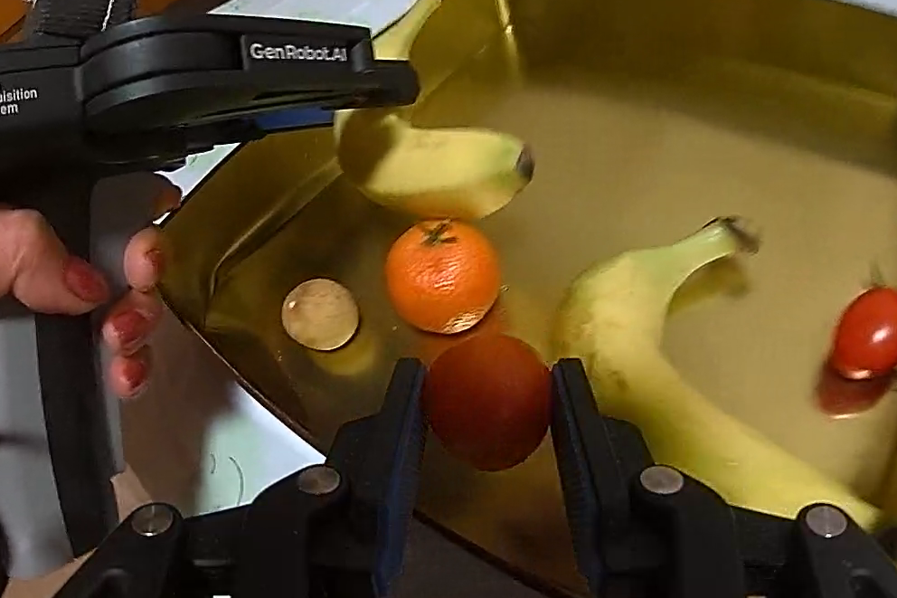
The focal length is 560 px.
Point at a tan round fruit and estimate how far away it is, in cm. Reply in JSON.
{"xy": [320, 310], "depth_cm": 19.0}
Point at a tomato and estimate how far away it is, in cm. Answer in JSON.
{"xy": [873, 338], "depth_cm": 13.5}
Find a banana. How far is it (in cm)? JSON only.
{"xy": [612, 310], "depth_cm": 15.8}
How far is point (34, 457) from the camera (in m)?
0.10
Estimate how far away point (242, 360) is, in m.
0.21
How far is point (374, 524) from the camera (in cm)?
7.0
